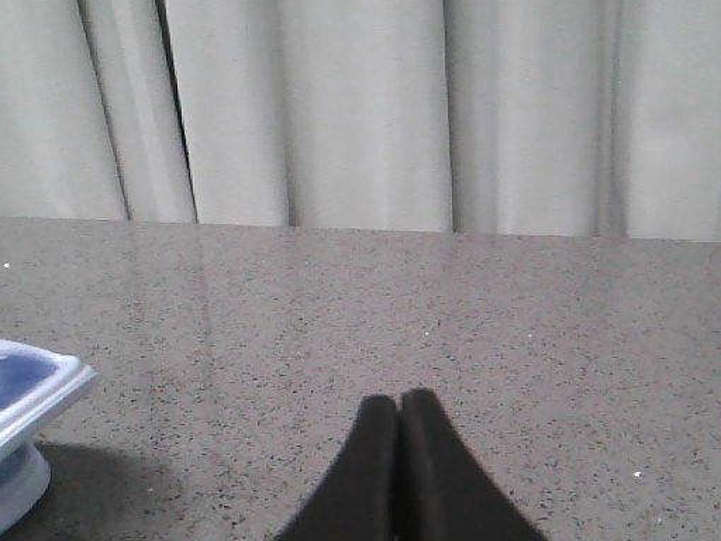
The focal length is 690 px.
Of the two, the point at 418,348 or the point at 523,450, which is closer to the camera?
the point at 523,450

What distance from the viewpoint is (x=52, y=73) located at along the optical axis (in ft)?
2.261

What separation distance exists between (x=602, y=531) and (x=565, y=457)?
52mm

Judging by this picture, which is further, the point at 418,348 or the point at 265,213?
the point at 265,213

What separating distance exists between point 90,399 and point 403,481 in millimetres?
389

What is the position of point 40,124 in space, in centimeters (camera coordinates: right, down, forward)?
(-32.2, -14.7, 71.8)

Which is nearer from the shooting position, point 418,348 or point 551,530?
point 551,530

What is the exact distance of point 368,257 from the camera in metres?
0.626

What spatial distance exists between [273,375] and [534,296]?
0.715ft

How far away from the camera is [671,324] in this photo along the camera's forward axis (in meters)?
0.491

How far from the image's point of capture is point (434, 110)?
2.093 ft

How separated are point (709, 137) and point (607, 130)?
0.087 metres

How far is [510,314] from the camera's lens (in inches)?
20.26

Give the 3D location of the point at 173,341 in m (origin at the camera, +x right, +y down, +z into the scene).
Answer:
(-0.131, 0.050, 0.497)

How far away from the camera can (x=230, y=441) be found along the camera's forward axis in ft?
1.289

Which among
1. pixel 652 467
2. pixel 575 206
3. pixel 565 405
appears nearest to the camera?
pixel 652 467

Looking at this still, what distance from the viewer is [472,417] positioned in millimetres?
401

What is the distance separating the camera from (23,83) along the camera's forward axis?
70.8 cm

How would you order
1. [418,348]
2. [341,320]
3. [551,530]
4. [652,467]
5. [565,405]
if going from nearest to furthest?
[551,530]
[652,467]
[565,405]
[418,348]
[341,320]

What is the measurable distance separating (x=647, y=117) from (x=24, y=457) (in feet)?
1.782

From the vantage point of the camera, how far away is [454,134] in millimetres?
656

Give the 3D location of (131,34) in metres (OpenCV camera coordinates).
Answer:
(-0.211, -0.219, 0.654)

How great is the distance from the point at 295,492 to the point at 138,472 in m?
0.086
